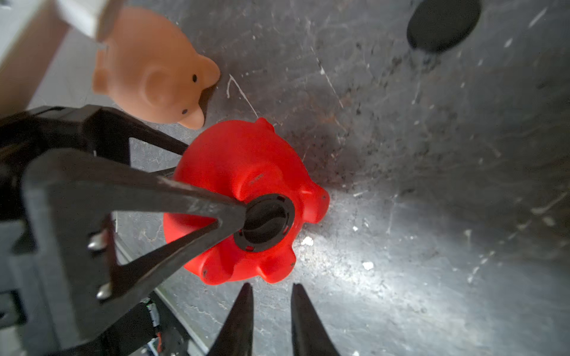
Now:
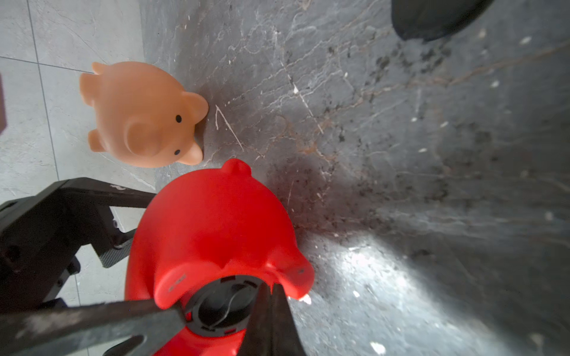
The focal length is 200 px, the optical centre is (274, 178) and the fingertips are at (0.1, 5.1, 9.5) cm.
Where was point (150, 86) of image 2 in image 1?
[172, 38]
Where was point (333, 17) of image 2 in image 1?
[363, 22]
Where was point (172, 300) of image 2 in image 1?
[246, 197]
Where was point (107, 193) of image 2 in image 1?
[143, 128]
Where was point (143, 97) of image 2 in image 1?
[166, 48]
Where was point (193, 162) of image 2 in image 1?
[193, 126]
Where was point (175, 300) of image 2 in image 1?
[247, 198]
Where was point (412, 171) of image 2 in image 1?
[408, 136]
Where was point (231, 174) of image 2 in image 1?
[265, 127]
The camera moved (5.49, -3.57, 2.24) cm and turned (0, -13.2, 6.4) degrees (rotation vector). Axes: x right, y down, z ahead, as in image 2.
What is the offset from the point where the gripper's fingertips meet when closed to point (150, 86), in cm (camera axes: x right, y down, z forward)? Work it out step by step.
Same point in image 1: (172, 38)
Lens distortion: small
Corrected for the turn = (172, 38) rotated by (0, 13.2, -6.4) degrees = (212, 59)
Parallax in x = 212 - 150 = 62 px
Pixels from centre = 212 - 274 = -62 px
Depth = (focal length * move right - pixels from centre * move ahead) / parallax = (200 * 5.49 - (-62) * 2.24) / 62 = (1098 - (-138.88)) / 62 = 1236.88 / 62 = 19.9 cm
Right of the camera ≈ -12.3 cm
Down from the camera ≈ -8.6 cm
Offset = (right, down, depth) - fingertips = (-12.3, -8.6, 19.9) - (0.1, 5.1, 9.5) = (-12.4, -13.7, 10.4) cm
Is that point where the fingertips would close? no
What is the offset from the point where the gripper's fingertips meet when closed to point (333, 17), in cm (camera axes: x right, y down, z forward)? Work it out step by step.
Same point in image 1: (363, 22)
Lens distortion: small
Corrected for the turn = (363, 22) rotated by (0, 13.2, -6.4) degrees = (404, -12)
Parallax in x = 404 - 333 = 71 px
Pixels from centre = 404 - 274 = 130 px
Depth = (focal length * move right - pixels from centre * move ahead) / parallax = (200 * 5.49 - 130 * 2.24) / 71 = (1098 - 291.2) / 71 = 806.8 / 71 = 11.4 cm
Right of the camera ≈ 3.4 cm
Down from the camera ≈ -8.6 cm
Offset = (right, down, depth) - fingertips = (3.4, -8.6, 11.4) - (0.1, 5.1, 9.5) = (3.3, -13.7, 1.9) cm
Is that point where the fingertips would close? no
